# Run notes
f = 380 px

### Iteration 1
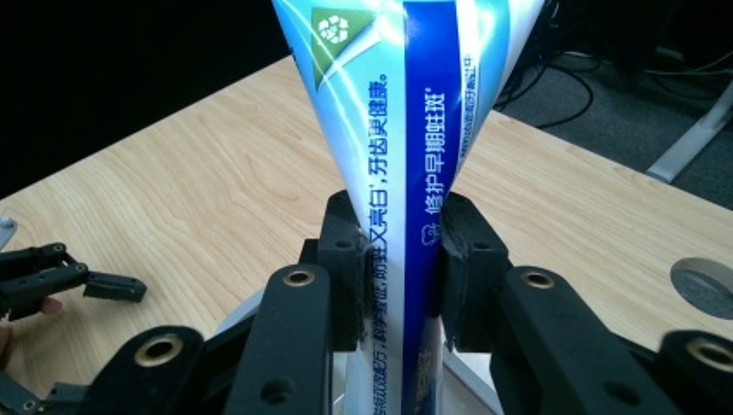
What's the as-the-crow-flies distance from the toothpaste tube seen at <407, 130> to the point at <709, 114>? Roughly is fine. about 1635 mm
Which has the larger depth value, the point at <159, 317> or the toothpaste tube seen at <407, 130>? the point at <159, 317>
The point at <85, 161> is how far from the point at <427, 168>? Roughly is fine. about 494 mm

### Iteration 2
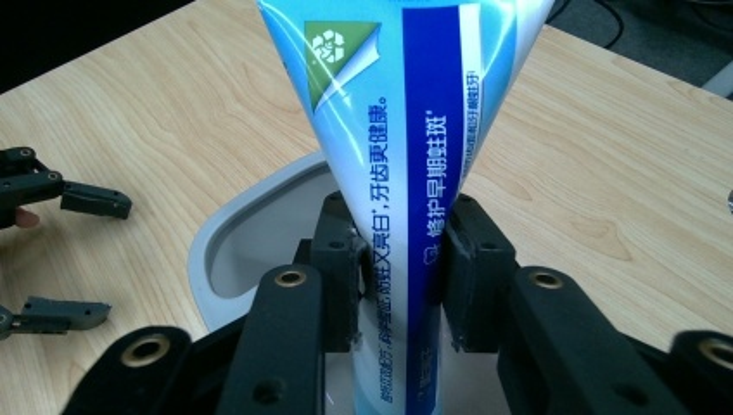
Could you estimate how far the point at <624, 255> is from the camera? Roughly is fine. about 225 mm
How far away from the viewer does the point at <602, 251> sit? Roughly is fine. about 228 mm
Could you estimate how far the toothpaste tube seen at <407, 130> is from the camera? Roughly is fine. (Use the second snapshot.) about 65 mm
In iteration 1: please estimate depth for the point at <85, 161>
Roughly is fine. about 434 mm
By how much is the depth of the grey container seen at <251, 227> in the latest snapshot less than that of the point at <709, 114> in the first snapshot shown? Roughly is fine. 1090 mm
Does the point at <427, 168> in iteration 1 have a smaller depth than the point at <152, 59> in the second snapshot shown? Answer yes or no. yes
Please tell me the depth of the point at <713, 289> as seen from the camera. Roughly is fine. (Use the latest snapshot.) about 210 mm
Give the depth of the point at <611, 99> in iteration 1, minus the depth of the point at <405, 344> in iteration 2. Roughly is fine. 1369 mm
